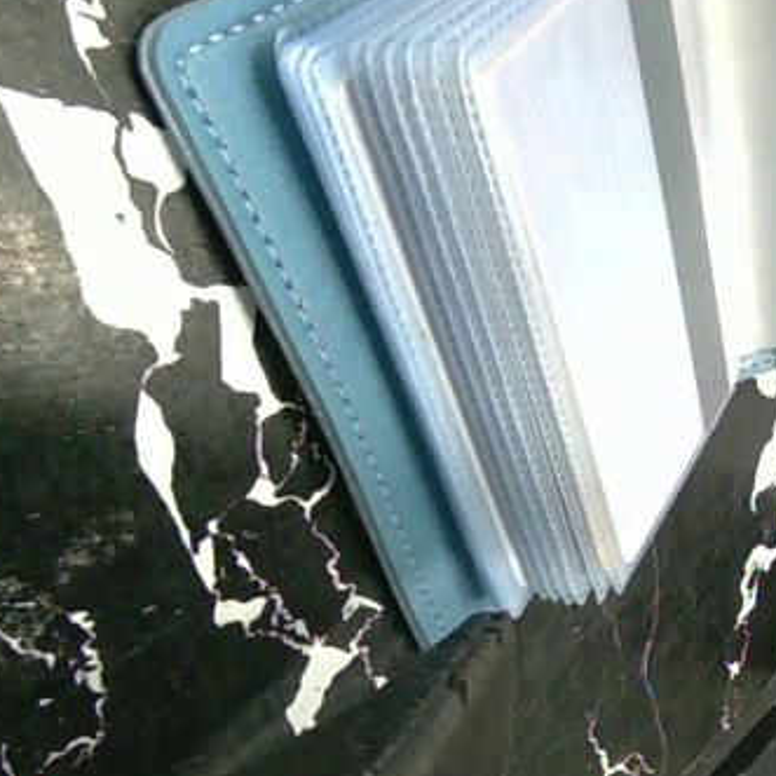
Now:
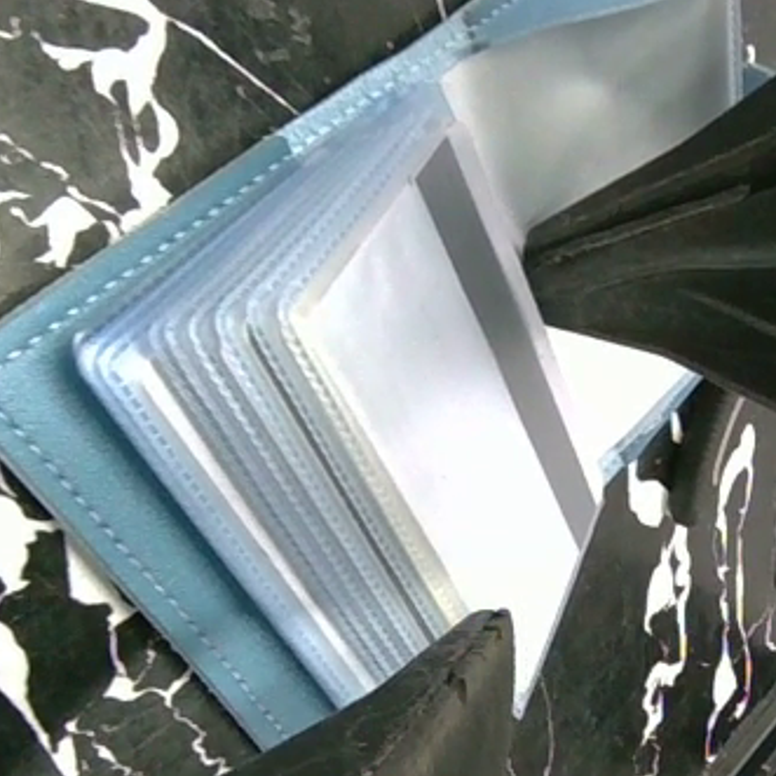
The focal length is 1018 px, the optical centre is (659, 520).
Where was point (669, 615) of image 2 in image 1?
[773, 495]
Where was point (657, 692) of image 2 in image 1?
[754, 576]
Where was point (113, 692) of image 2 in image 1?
[255, 495]
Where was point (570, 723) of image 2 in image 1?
[674, 596]
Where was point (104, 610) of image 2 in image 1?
[253, 400]
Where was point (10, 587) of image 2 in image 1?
[162, 358]
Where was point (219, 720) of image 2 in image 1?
[355, 542]
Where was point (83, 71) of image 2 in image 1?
out of view
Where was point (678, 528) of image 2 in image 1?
out of view
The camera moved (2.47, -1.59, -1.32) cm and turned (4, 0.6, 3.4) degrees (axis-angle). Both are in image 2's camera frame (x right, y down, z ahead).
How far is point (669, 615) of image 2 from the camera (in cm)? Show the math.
Same point in image 1: (773, 495)
Lens distortion: small
With the camera's turn undone = (773, 495) rotated by (-4, -0.6, -3.4) degrees = (763, 560)
Disparity in x = 763 - 669 = 94 px
Pixels from centre = 763 - 659 = 104 px
Depth = (focal length * move right - pixels from centre * move ahead) / disparity = (1018 * 2.47 - 104 * (-1.32)) / 94 = (2514.46 - (-137.28)) / 94 = 2651.74 / 94 = 28.2 cm
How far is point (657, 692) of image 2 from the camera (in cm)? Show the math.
Same point in image 1: (754, 576)
Lens distortion: small
With the camera's turn undone = (754, 576) rotated by (-4, -0.6, -3.4) degrees = (749, 642)
Disparity in x = 749 - 657 = 92 px
Pixels from centre = 749 - 659 = 90 px
Depth = (focal length * move right - pixels from centre * move ahead) / disparity = (1018 * 2.47 - 90 * (-1.32)) / 92 = (2514.46 - (-118.8)) / 92 = 2633.26 / 92 = 28.6 cm
